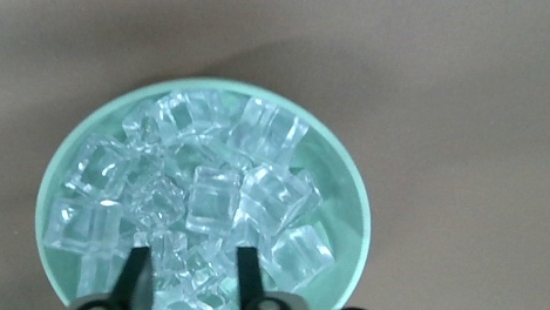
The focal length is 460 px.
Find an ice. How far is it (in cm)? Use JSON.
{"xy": [214, 197], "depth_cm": 19.6}
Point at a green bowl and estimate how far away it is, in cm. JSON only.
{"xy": [346, 221], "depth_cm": 18.6}
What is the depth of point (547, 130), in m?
0.221
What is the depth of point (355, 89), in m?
0.215
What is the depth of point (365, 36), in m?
0.208
